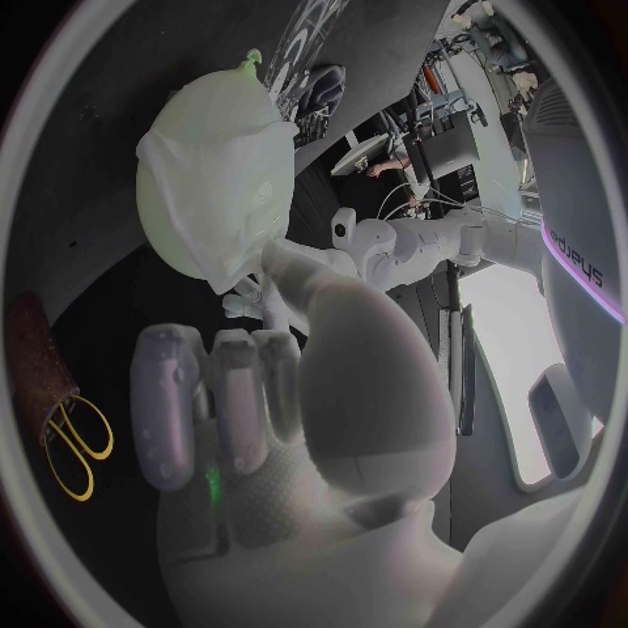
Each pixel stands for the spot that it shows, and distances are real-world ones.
the spot at pixel (211, 213) → the spot at pixel (459, 360) length - 722 mm
the spot at pixel (459, 360) z-depth - 472 mm
depth of the spot at pixel (272, 173) - 125 mm
range to the spot at pixel (250, 204) - 125 mm
